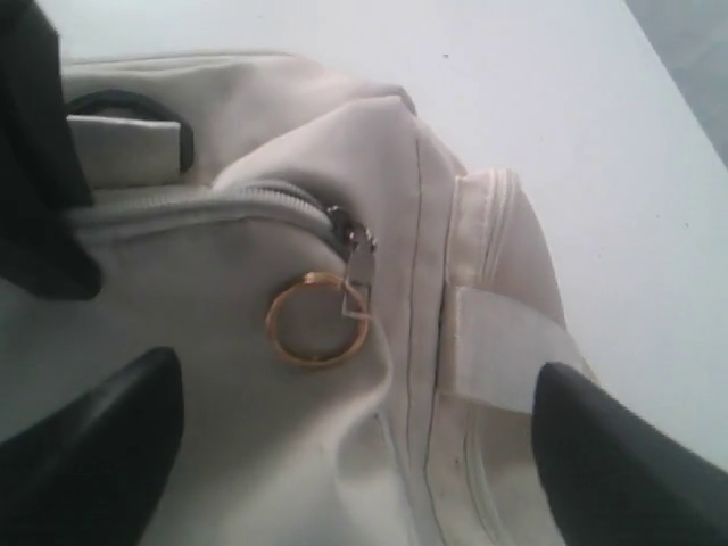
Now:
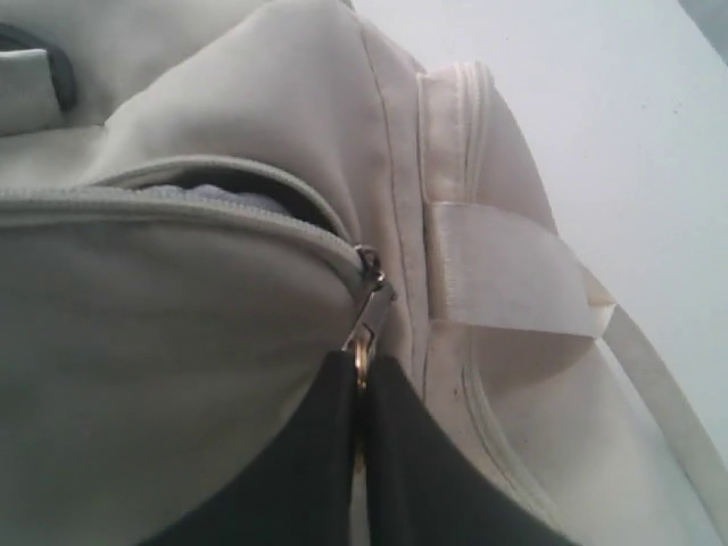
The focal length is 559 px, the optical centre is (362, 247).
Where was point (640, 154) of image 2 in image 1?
[651, 266]
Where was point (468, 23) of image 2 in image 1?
[510, 127]
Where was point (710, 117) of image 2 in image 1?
[717, 243]
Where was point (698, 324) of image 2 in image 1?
[687, 432]
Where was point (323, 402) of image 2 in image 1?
on the gripper
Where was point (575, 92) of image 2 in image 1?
[597, 202]
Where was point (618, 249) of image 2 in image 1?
[621, 350]
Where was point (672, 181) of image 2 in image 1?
[677, 296]
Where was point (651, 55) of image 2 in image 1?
[670, 179]
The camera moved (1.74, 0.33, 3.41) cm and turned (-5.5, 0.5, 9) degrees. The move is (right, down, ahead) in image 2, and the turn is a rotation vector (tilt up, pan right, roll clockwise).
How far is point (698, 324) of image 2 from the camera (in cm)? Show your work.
Match in image 1: (687, 432)
Lens distortion: small
With the camera's turn undone = (687, 432) rotated by (5.5, -0.5, -9) degrees = (694, 323)
Parallax in x = 694 - 698 = -4 px, too small to triangulate
Estimated depth: about 30.1 cm
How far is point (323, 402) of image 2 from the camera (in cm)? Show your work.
Match in image 1: it moves with the camera, so can't triangulate
Estimated depth: about 9.4 cm
